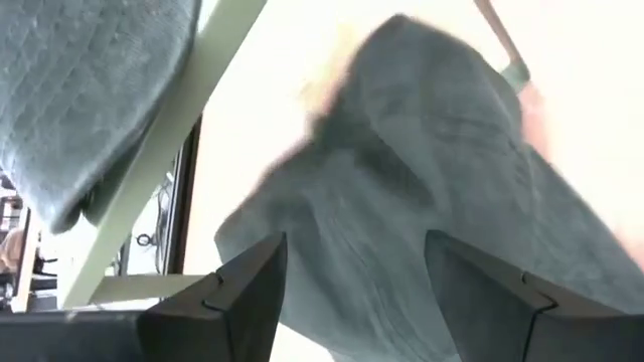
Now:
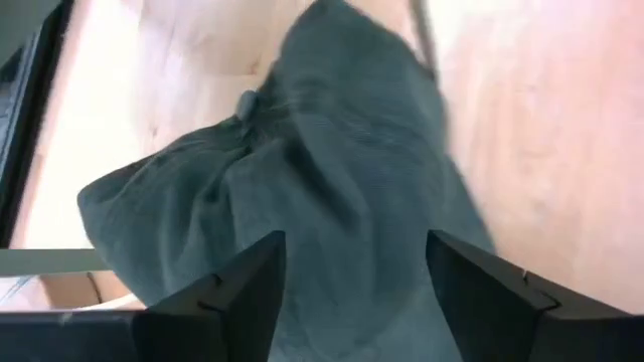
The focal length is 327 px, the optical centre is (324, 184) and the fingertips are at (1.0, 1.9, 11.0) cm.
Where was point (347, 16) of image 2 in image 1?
[419, 32]
